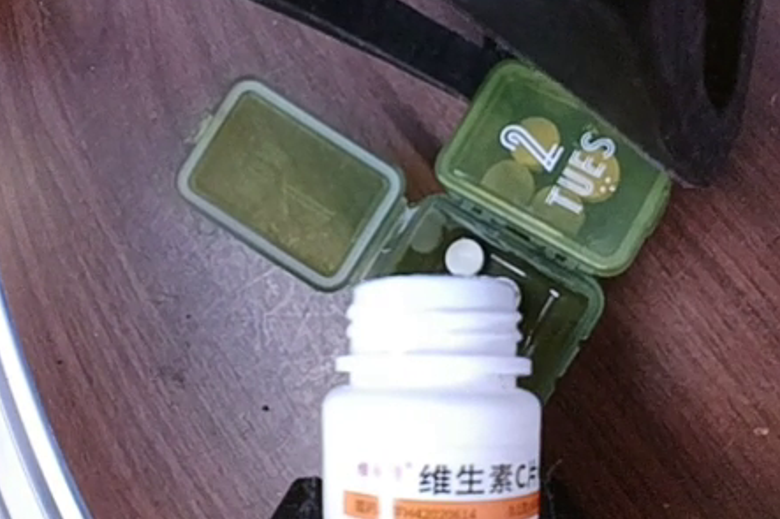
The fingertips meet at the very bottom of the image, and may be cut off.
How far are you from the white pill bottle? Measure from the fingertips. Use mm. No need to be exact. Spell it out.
twenty-nine millimetres
